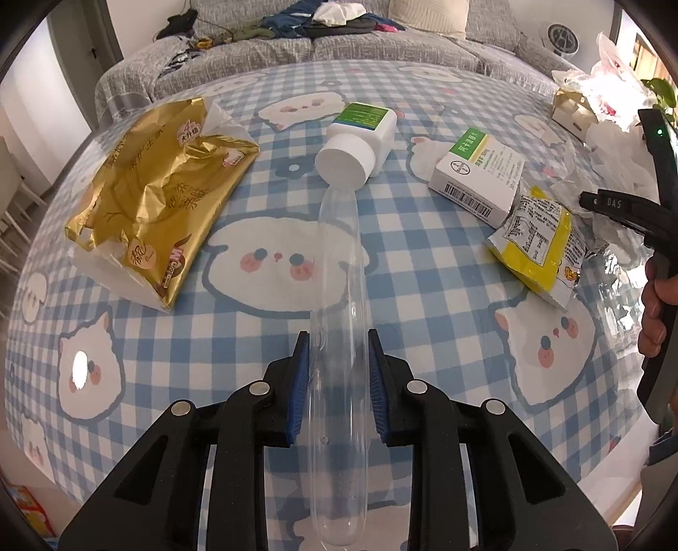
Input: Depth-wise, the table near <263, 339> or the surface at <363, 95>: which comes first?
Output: table near <263, 339>
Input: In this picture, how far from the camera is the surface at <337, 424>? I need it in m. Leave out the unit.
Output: 0.112
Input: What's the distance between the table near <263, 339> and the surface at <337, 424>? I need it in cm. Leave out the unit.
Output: 5.9
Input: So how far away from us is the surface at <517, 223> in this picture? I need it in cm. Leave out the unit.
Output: 14.9
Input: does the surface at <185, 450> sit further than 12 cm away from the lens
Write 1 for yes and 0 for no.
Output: 0
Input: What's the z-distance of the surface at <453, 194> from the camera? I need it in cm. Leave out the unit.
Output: 16.8
